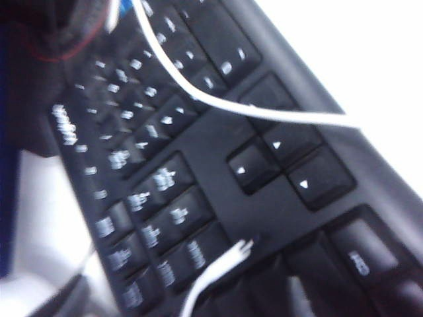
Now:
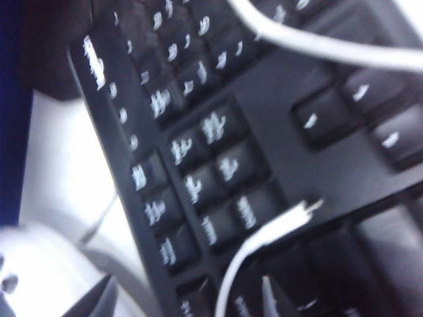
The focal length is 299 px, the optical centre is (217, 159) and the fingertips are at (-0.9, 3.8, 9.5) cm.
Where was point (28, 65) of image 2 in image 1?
[15, 128]
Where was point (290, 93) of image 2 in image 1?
[224, 146]
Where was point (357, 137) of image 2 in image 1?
[278, 181]
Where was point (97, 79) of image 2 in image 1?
[70, 139]
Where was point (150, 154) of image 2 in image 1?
[116, 204]
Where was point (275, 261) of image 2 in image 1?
[224, 299]
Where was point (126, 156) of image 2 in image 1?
[97, 206]
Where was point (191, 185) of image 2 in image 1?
[151, 230]
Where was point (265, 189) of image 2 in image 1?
[211, 231]
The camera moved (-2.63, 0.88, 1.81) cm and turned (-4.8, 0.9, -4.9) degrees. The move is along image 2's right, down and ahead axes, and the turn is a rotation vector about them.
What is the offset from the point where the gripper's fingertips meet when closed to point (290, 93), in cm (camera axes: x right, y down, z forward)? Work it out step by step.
Match in image 1: (224, 146)
Lens distortion: small
Without the rotation = (224, 146) rotated by (4.8, -0.9, 4.9) degrees = (222, 121)
Disparity in x = 222 - 290 = -68 px
Pixels from centre = 222 - 217 = 5 px
Depth = (focal length · move right - pixels from centre · move ahead) / disparity = (299 · (-2.63) - 5 · 1.81) / (-68) = (-786.37 - 9.05) / (-68) = -795.42 / (-68) = 11.7 cm
Right of the camera = (x - centre x) · depth / focal length = (290 - 217) · 11.7 / 299 = 2.9 cm
Down from the camera = (y - centre y) · depth / focal length = (93 - 159) · 11.7 / 299 = -2.6 cm
Offset = (right, down, depth) - fingertips = (2.9, -2.6, 11.7) - (-0.9, 3.8, 9.5) = (3.8, -6.4, 2.2) cm
If I closed now, would that point be between the fingertips? no
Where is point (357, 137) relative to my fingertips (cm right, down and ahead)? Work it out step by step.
Match in image 1: (278, 181)
Lens distortion: small
Without the rotation = (278, 181) rotated by (4.8, -0.9, 4.9) degrees = (272, 161)
Disparity in x = 272 - 357 = -85 px
Pixels from centre = 272 - 217 = 55 px
Depth = (focal length · move right - pixels from centre · move ahead) / disparity = (299 · (-2.63) - 55 · 1.81) / (-85) = (-786.37 - 99.55) / (-85) = -885.92 / (-85) = 10.4 cm
Right of the camera = (x - centre x) · depth / focal length = (357 - 217) · 10.4 / 299 = 4.9 cm
Down from the camera = (y - centre y) · depth / focal length = (137 - 159) · 10.4 / 299 = -0.8 cm
Offset = (right, down, depth) - fingertips = (4.9, -0.8, 10.4) - (-0.9, 3.8, 9.5) = (5.8, -4.6, 0.9) cm
If I closed now, would that point be between the fingertips? no
